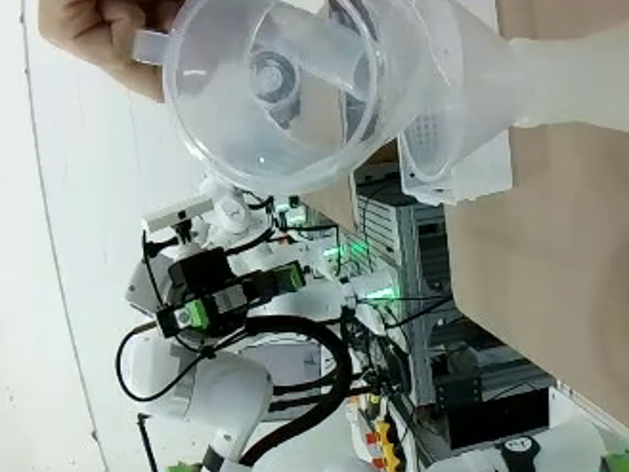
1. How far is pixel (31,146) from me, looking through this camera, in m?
~3.922 metres.
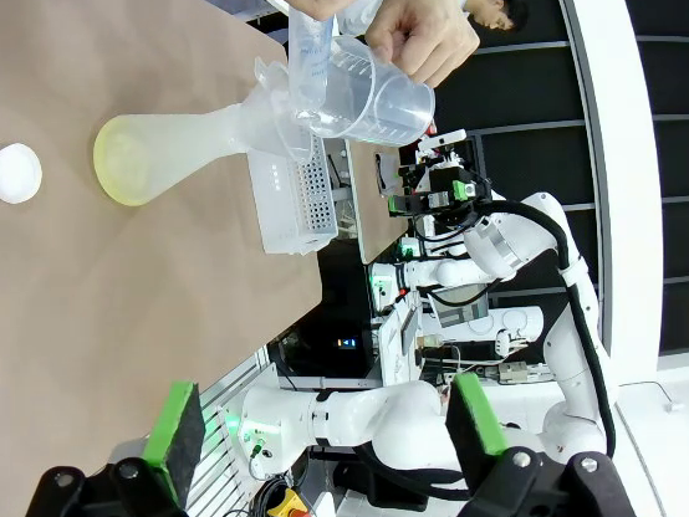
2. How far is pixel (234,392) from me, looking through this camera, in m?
~0.861 metres.
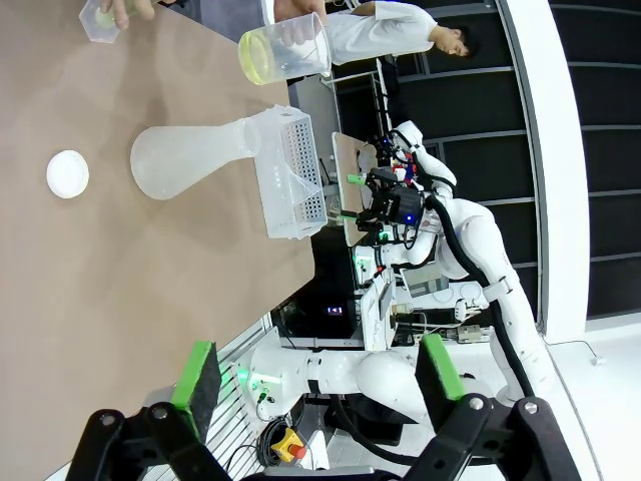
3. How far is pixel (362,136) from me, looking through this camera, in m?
~4.669 metres.
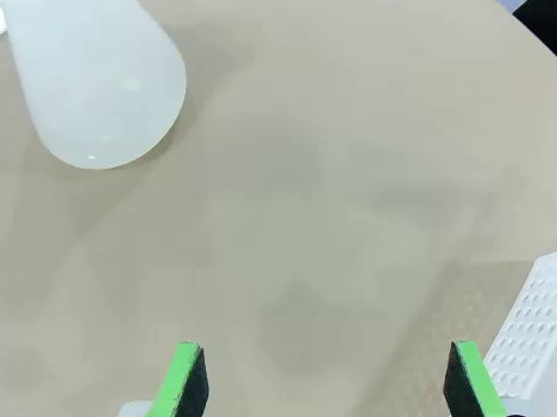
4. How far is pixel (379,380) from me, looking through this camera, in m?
~0.252 metres.
